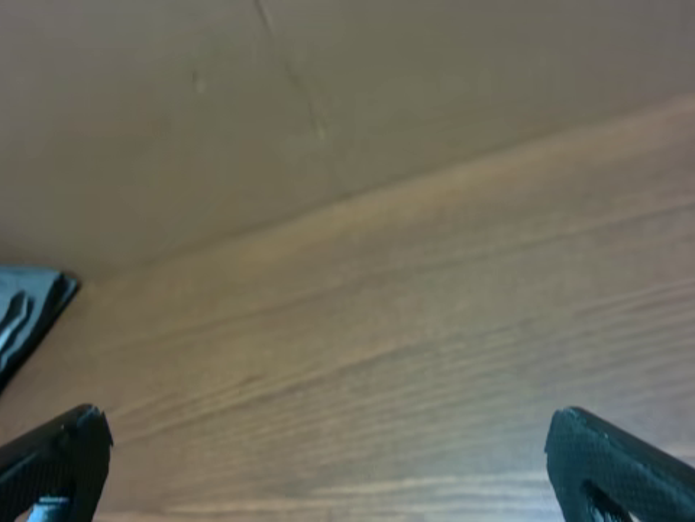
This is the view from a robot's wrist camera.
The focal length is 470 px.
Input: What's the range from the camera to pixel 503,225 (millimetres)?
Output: 490 mm
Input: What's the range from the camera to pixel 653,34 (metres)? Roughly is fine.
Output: 0.49 m
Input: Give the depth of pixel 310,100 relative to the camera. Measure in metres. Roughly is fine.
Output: 0.53 m
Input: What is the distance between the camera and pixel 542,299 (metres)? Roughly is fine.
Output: 0.41 m
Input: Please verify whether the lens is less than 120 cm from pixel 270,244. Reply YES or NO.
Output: YES
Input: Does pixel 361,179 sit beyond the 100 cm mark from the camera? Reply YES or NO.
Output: NO
